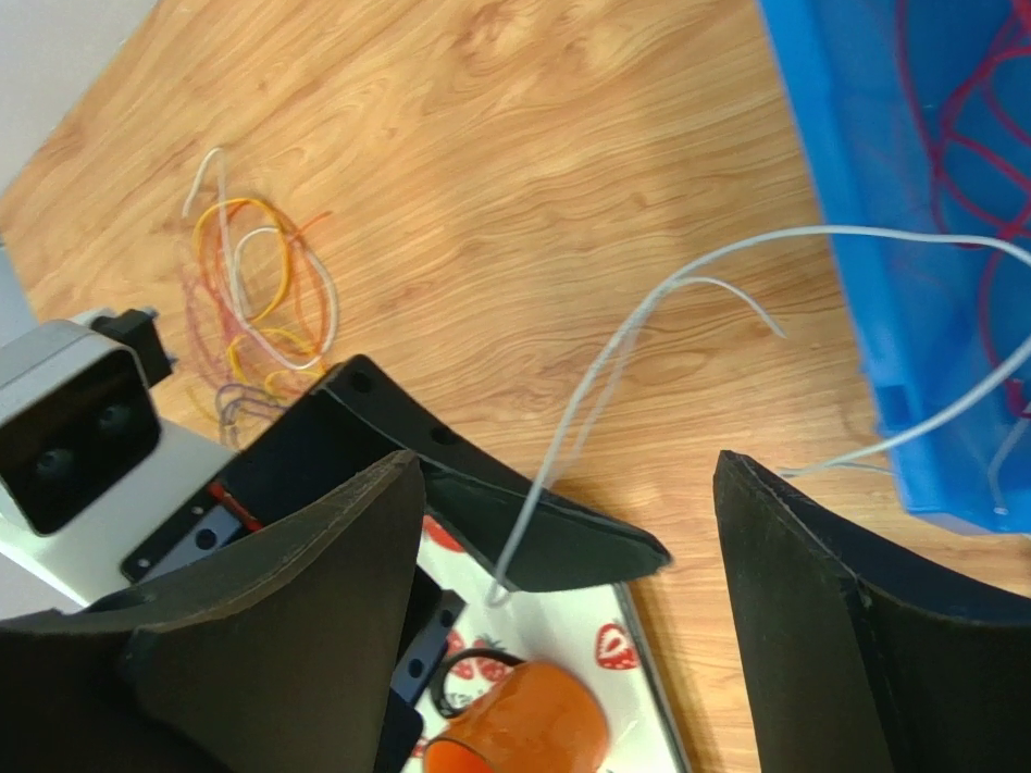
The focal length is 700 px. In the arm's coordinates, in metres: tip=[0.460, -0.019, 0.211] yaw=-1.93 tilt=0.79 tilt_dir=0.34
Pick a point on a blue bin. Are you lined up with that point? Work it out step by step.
Blue bin: at (909, 282)
Where the gripper would land if it went straight down: (818, 304)
Offset right in the picture ≈ 0.047 m
Offset up in the picture ≈ 0.027 m
Picture right, in the arm's axes = (cos(yaw), sin(yaw)) = (cos(-1.93), sin(-1.93)) = (-0.352, -0.936)
Picture up, in the arm's axes = (-sin(yaw), cos(yaw)) = (0.936, -0.352)
Move = offset right × picture right + offset up × picture up = 0.047 × (-0.352, -0.936) + 0.027 × (0.936, -0.352) = (0.009, -0.053) m
Target = tip + move = (0.460, -0.019) + (0.009, -0.053) = (0.469, -0.072) m
Distance to move = √(0.009² + (-0.053)²) = 0.054 m
Lined up (within 0.02 m)? 0.054 ≥ 0.02, so no
